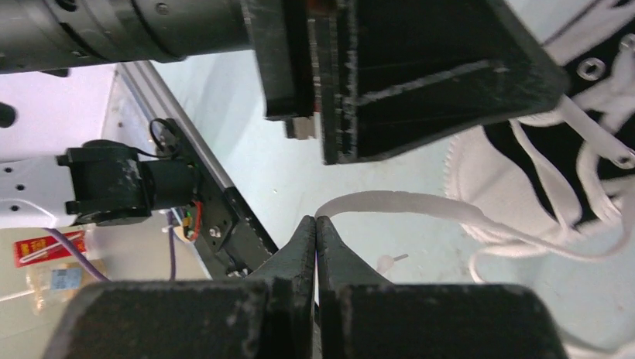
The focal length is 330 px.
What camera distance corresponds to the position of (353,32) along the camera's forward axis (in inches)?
3.14

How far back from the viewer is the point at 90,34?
0.330 ft

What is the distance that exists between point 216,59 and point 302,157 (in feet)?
0.589

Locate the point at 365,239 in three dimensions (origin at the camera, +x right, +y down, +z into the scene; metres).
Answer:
(0.041, 0.051, 0.286)

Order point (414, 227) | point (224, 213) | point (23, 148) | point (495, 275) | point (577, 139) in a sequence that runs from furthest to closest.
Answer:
point (23, 148), point (224, 213), point (414, 227), point (495, 275), point (577, 139)

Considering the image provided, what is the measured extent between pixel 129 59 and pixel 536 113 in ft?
0.465

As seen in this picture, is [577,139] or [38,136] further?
[38,136]

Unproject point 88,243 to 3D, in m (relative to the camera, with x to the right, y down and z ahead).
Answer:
(-0.558, 0.156, 0.803)

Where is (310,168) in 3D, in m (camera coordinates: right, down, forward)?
(-0.007, -0.011, 0.319)

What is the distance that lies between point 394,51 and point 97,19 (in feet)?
0.287

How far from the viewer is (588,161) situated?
14.8 cm

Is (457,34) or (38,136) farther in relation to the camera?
(38,136)

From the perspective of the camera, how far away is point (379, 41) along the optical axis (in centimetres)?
9.5

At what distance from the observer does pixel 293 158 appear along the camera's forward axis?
13.04 inches

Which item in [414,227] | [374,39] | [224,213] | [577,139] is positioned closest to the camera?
[374,39]

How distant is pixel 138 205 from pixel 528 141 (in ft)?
1.188

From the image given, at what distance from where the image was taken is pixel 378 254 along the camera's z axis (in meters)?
0.278

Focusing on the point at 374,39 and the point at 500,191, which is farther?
the point at 500,191

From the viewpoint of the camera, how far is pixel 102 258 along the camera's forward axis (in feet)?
2.442

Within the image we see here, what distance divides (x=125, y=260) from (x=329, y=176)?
546 millimetres

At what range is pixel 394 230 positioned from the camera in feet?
0.874

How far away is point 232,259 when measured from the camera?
1.332ft

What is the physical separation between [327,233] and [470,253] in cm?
15.6
